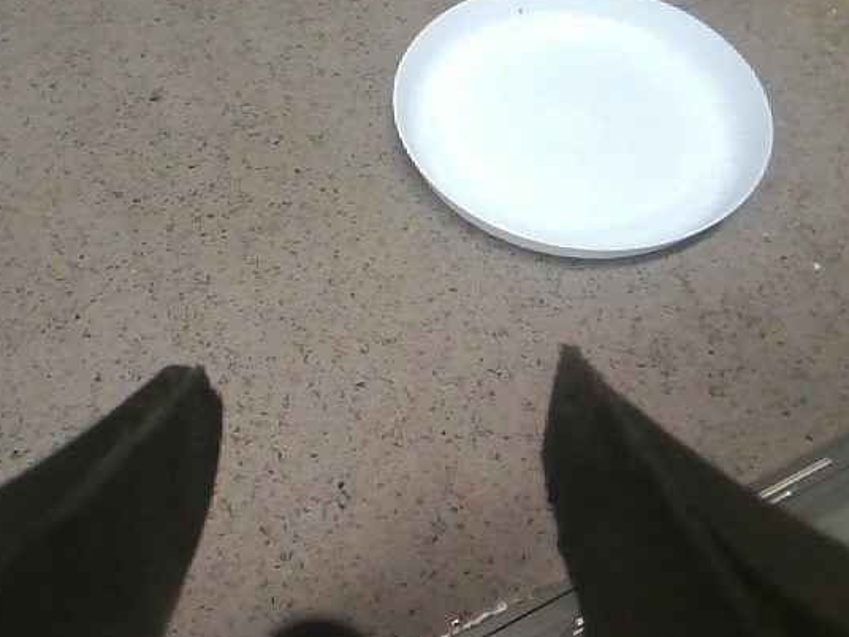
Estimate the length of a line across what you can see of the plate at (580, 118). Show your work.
True span ≈ 18.1 cm
Edges: (396, 120), (770, 120)
Apparent span = 770 - 396 = 374 px
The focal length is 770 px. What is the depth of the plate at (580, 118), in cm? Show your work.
Depth = focal length × true span / apparent span = 770 × 18.1 / 374 = 37.3 cm
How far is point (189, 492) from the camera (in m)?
0.105
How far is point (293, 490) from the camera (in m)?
0.295
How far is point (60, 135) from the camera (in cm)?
39.9
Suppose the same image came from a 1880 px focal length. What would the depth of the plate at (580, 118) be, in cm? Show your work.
Depth = focal length × true span / apparent span = 1880 × 18.1 / 374 = 91.0 cm
